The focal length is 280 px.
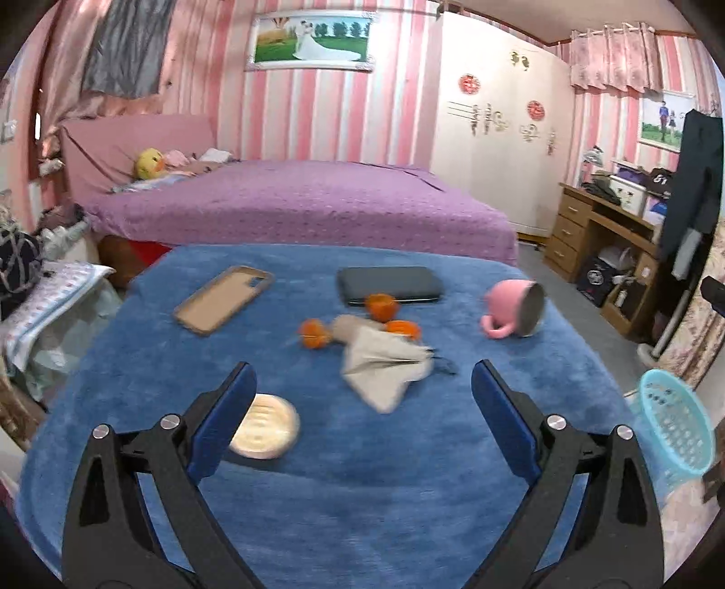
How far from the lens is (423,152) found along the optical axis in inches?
92.54

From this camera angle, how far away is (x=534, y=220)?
2.419 metres

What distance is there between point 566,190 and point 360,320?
7.744 feet

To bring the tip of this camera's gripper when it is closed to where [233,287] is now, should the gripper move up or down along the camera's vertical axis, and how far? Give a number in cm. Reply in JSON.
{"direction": "up", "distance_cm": 3.6}

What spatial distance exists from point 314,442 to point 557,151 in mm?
3129

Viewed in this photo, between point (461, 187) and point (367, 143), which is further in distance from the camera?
point (367, 143)

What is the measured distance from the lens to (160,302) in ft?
1.052

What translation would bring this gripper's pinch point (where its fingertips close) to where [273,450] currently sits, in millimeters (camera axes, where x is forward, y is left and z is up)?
(52, 68, -90)

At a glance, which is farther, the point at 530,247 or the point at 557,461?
the point at 530,247

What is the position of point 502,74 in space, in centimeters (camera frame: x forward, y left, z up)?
(172.7, -126.0, 192.0)

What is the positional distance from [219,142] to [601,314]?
12.321 ft

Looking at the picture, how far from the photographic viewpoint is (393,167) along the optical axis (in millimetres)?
2311

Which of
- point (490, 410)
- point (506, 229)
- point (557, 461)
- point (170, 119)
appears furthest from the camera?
point (170, 119)

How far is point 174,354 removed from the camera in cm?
25.4

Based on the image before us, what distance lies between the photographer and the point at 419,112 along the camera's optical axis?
2419 mm

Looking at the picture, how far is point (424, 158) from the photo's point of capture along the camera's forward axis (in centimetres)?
233.6

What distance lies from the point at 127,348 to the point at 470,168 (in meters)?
2.560

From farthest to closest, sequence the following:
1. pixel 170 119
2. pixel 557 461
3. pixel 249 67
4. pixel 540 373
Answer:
pixel 249 67 > pixel 170 119 > pixel 540 373 > pixel 557 461

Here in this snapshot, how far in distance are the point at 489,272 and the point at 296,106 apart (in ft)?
8.936

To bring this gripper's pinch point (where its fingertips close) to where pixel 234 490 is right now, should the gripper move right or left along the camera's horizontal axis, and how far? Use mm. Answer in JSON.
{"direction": "left", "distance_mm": 93}

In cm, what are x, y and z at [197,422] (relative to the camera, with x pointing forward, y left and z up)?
(6.6, 4.9, -4.0)

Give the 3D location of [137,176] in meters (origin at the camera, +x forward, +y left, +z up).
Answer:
(1.254, 1.439, 0.721)

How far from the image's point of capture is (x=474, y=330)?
35.6 cm

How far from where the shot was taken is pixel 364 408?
0.241 meters

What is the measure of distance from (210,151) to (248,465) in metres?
2.913

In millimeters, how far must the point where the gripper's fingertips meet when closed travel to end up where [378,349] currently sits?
146
